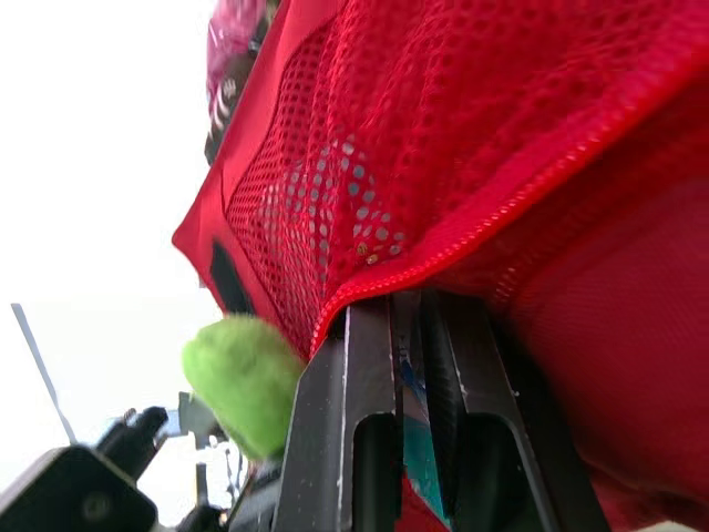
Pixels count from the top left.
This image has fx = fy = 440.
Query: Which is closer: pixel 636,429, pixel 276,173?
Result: pixel 636,429
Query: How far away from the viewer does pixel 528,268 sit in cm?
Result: 7
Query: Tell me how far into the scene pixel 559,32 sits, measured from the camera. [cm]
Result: 7
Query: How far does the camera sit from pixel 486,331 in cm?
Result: 7
